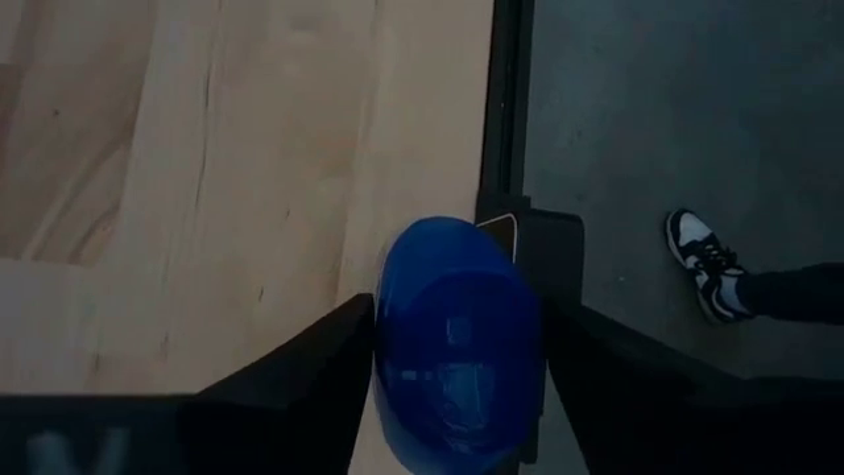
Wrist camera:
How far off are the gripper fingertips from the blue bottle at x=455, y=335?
approximately 1.6 cm
